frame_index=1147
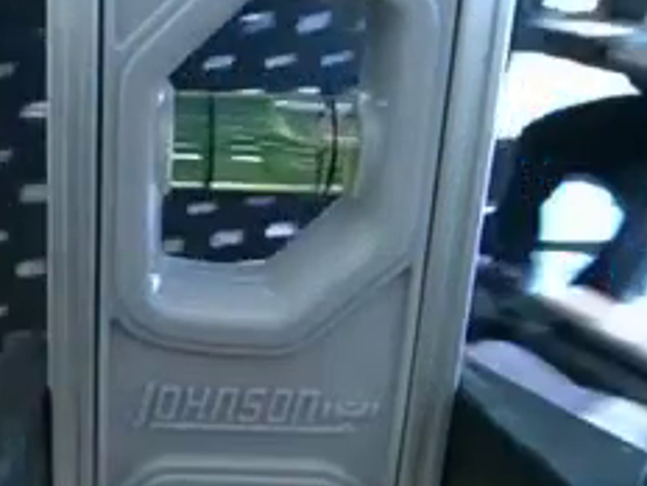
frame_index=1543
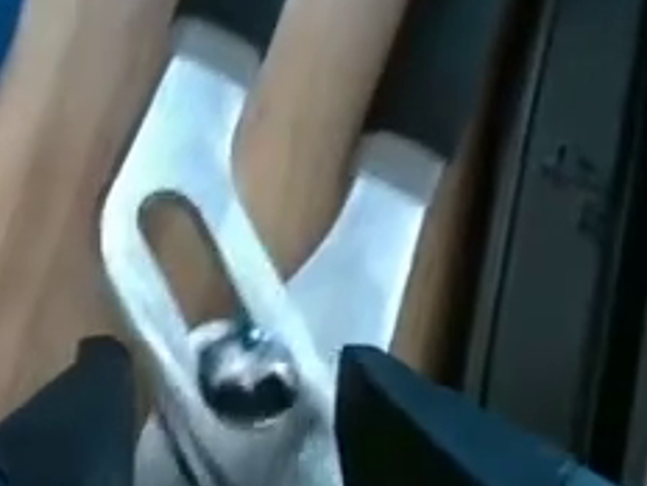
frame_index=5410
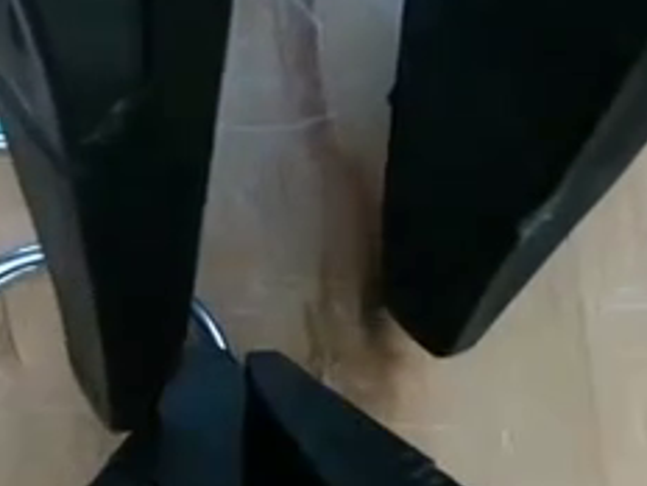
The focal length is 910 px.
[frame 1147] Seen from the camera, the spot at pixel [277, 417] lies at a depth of 9.5 centimeters.
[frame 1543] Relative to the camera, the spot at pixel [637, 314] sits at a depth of 13.9 centimeters.
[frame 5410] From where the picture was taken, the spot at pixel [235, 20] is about 11.6 centimeters away.
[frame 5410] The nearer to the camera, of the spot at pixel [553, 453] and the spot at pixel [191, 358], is the spot at pixel [191, 358].
